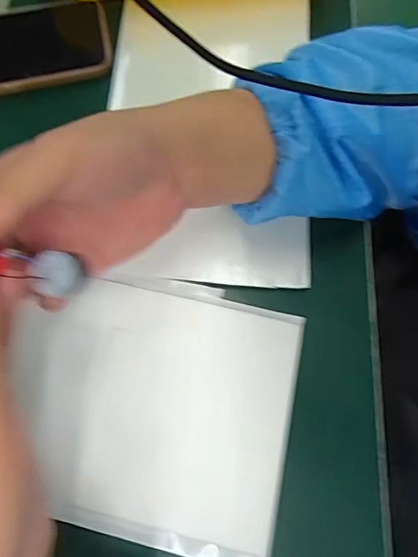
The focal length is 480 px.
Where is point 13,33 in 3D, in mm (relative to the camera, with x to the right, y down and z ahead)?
(-167, -210, 387)

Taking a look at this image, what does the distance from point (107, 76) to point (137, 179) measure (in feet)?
0.604

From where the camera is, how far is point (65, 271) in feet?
0.716

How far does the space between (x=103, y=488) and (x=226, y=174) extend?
0.640 ft

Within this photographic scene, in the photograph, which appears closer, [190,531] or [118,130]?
[118,130]

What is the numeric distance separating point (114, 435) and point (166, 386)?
0.043 m

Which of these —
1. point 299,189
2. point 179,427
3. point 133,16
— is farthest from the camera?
point 133,16

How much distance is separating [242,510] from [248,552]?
0.070 ft

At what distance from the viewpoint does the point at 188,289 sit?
323 millimetres

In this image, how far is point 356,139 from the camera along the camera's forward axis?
26.8 centimetres

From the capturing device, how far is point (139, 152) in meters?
0.228

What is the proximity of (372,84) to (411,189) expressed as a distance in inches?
2.99

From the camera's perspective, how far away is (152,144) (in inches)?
9.22

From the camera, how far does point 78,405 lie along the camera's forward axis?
11.57 inches

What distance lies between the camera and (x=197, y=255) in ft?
1.092

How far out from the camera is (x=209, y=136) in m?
0.250

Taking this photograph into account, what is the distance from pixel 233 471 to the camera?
0.301 meters

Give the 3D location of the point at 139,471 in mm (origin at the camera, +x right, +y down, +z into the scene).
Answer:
(-42, 115, 293)

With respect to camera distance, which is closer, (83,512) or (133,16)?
(83,512)

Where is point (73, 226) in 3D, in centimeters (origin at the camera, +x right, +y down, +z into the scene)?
(-7.6, -2.9, 26.2)

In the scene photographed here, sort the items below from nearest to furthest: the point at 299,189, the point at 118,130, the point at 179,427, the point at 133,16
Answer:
the point at 118,130
the point at 299,189
the point at 179,427
the point at 133,16

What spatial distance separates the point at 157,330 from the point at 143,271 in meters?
0.040
